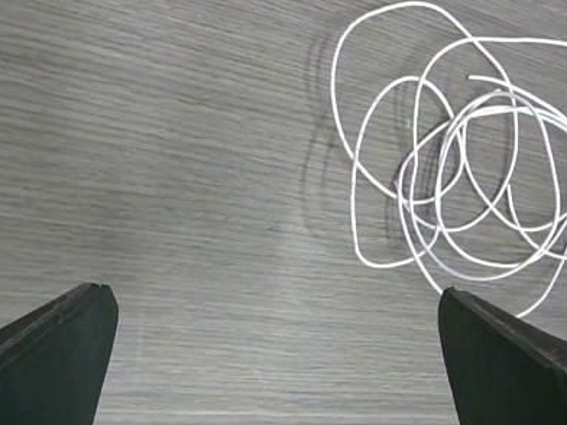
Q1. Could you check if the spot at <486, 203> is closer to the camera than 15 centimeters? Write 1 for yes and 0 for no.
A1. 0

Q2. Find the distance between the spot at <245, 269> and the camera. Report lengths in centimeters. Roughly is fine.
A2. 25 centimeters

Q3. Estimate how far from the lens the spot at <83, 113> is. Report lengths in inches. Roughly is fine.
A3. 8 inches

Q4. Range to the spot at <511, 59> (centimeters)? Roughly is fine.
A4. 29 centimeters

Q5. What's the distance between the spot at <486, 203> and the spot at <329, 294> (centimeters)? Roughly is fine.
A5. 10 centimeters

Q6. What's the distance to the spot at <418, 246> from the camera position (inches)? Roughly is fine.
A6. 11 inches

